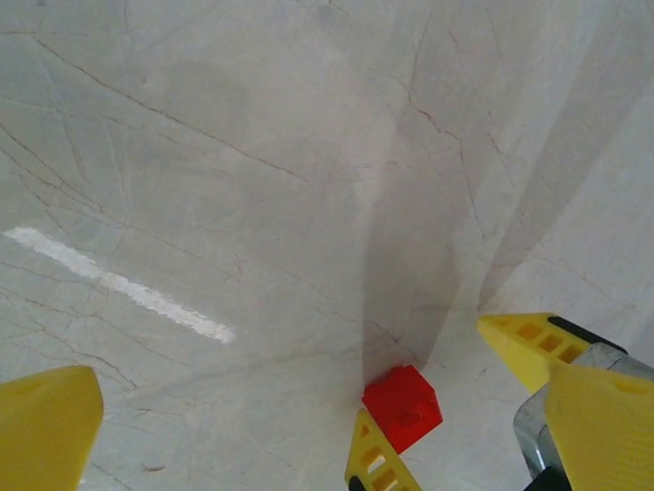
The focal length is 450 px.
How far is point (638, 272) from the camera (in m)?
0.32
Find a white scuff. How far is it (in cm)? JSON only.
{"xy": [28, 238], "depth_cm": 12.7}
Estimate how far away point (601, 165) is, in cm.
24.2
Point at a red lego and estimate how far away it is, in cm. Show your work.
Pixel: (400, 400)
Edges: (377, 424), (430, 387)
Span in the image = √((430 - 377)² + (424 - 387)²) = 65 px
Real span ≈ 3.2 cm
Distance from the camera = focal length · real span / span in the image = 450 · 3.2 / 65 = 22.2 cm
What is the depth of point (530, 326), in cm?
22.4
